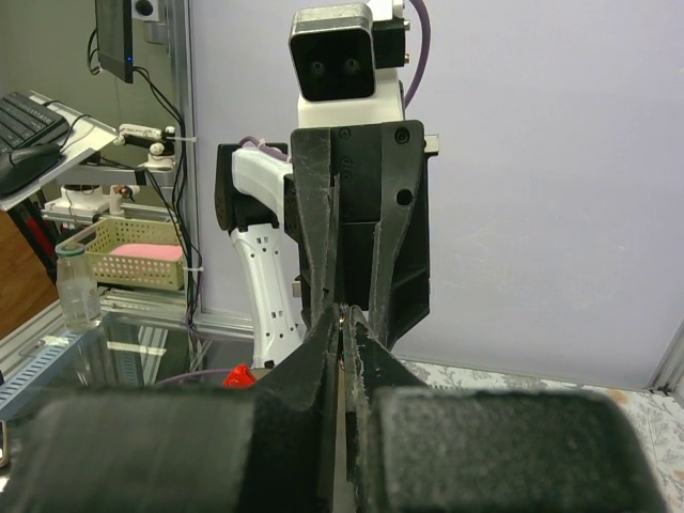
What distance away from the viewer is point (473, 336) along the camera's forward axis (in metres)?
0.888

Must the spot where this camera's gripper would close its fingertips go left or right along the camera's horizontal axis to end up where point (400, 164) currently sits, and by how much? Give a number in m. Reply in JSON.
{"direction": "right", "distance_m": 0.027}

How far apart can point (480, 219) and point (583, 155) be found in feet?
0.662

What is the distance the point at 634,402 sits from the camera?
80.0 cm

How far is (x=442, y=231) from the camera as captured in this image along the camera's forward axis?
2.622 feet

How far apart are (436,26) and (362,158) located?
0.562 metres

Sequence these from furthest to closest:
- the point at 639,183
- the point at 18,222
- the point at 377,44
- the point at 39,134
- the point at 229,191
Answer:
the point at 18,222
the point at 639,183
the point at 39,134
the point at 229,191
the point at 377,44

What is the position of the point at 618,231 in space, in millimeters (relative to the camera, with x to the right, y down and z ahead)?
(506, -56, 769)

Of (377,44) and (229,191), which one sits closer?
(377,44)

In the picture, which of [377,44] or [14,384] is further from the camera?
[14,384]

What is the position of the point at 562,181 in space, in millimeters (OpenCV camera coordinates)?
(387, -143, 741)

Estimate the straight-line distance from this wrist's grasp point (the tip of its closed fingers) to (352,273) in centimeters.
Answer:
8.0

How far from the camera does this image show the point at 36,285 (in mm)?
2154

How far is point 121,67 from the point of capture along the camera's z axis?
56.3 cm

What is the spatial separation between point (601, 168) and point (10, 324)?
2.450m

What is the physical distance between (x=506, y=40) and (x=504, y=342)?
1.900 ft

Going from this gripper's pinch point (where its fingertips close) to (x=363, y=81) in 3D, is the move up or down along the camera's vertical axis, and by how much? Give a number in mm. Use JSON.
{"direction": "up", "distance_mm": 112}

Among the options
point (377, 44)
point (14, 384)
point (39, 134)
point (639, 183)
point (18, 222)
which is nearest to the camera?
point (377, 44)

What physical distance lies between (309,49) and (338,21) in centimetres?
1.9

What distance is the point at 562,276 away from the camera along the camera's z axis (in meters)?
0.816

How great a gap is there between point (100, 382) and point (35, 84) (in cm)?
216.1

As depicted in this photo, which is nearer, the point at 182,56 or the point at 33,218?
the point at 182,56

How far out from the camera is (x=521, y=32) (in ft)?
2.140

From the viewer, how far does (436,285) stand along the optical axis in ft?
2.777

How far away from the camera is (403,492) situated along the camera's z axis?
0.098ft

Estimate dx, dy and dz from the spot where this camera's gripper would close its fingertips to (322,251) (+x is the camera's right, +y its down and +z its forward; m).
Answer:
(-0.010, -0.023, 0.039)

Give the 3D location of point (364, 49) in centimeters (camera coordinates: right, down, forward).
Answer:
(0.9, -10.4, 20.4)
